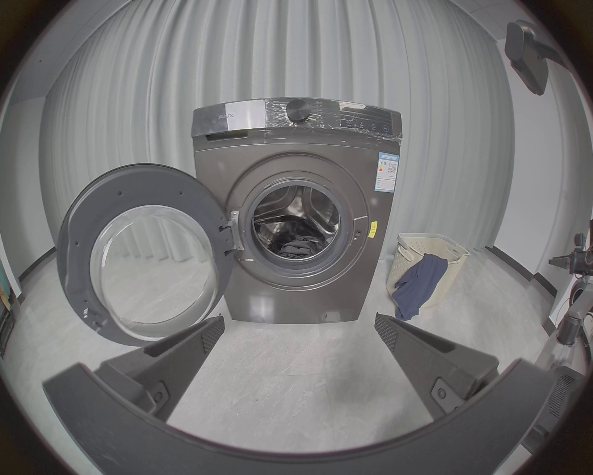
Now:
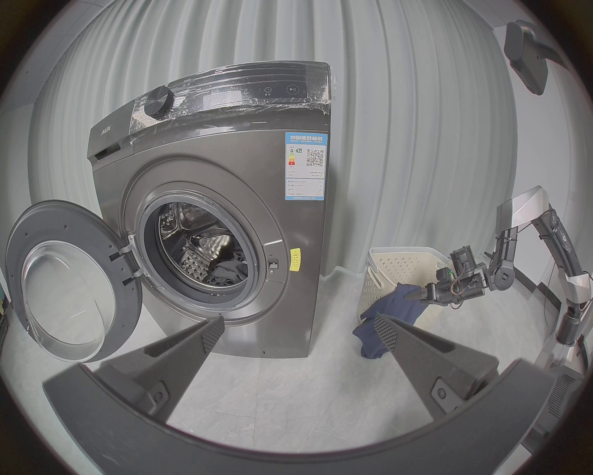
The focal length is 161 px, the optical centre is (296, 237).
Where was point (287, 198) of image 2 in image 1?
[376, 189]
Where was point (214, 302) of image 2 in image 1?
[297, 270]
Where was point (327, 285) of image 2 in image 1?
hidden
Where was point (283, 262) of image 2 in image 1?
[365, 231]
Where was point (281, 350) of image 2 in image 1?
[340, 312]
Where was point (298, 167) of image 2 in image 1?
[383, 172]
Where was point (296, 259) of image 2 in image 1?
[374, 229]
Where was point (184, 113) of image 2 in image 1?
[322, 126]
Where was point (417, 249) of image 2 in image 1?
[431, 235]
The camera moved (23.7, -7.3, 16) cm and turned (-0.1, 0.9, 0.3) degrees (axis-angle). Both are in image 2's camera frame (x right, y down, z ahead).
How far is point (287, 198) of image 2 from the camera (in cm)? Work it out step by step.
In image 1: (376, 189)
Lens distortion: too large to triangulate
Estimated depth: about 27.0 cm
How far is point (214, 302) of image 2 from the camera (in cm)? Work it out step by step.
In image 1: (297, 270)
Lens distortion: too large to triangulate
Estimated depth: about 40.6 cm
